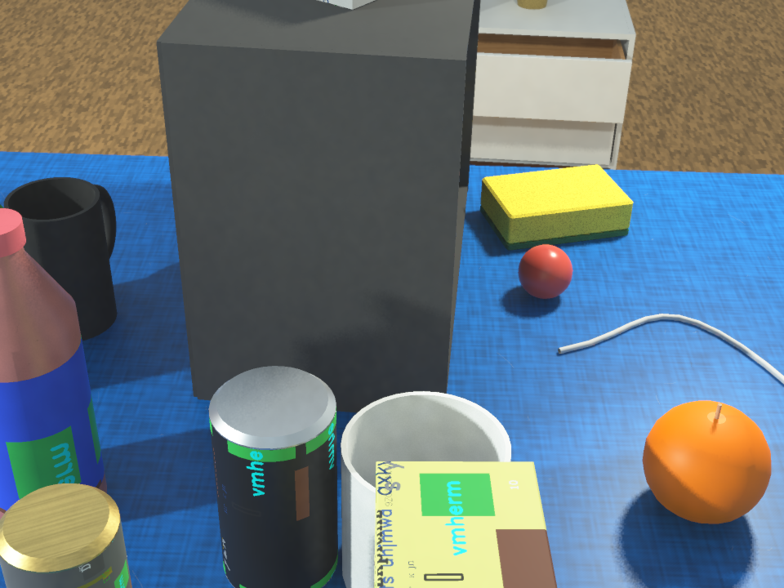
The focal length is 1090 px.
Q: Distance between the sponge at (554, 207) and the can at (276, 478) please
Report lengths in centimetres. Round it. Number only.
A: 45
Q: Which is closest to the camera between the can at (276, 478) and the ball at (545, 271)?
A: can
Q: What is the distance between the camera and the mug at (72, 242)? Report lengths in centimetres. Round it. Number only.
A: 77
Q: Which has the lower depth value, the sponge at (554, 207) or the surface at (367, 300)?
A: surface at (367, 300)
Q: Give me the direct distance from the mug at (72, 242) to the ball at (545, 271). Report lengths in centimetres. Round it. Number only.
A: 35
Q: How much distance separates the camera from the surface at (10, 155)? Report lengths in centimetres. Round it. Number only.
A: 106
